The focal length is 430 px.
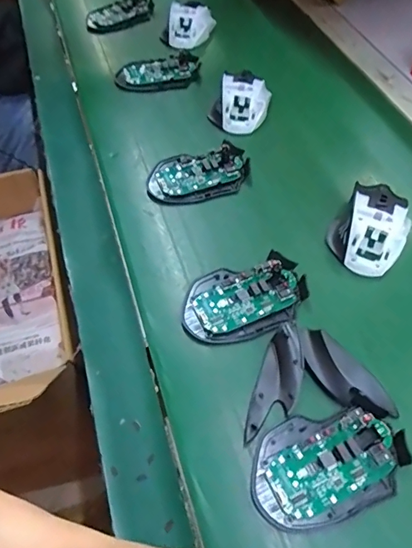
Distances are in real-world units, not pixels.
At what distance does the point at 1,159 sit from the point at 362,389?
0.786 meters

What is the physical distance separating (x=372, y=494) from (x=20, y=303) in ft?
1.692

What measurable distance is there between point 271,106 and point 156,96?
156mm

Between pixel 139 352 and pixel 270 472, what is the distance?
0.463 feet

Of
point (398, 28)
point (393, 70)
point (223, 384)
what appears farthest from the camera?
point (398, 28)

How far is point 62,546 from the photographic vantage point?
6.04 inches

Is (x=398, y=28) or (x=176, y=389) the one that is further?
(x=398, y=28)

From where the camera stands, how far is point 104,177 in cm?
48.9

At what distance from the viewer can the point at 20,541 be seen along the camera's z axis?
15.6 centimetres

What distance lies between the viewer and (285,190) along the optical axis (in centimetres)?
47.5

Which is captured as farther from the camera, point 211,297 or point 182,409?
point 211,297

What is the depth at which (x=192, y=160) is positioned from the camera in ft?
1.597

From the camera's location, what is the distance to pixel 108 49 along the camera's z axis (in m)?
0.652

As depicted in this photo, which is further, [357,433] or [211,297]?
[211,297]

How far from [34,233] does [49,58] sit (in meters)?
0.281

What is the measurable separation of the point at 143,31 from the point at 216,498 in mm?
683

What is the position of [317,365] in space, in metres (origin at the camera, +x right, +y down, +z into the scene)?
(0.091, 0.074, 0.349)

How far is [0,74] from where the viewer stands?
0.801 meters

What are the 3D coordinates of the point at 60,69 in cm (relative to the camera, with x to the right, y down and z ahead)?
(-20.1, -28.4, 59.6)

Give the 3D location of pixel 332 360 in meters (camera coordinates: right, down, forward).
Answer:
(0.103, 0.070, 0.350)

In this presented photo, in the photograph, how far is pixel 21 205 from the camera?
2.460ft

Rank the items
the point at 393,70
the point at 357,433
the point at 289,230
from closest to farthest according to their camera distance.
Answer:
the point at 357,433 → the point at 289,230 → the point at 393,70

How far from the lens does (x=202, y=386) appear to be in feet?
1.159
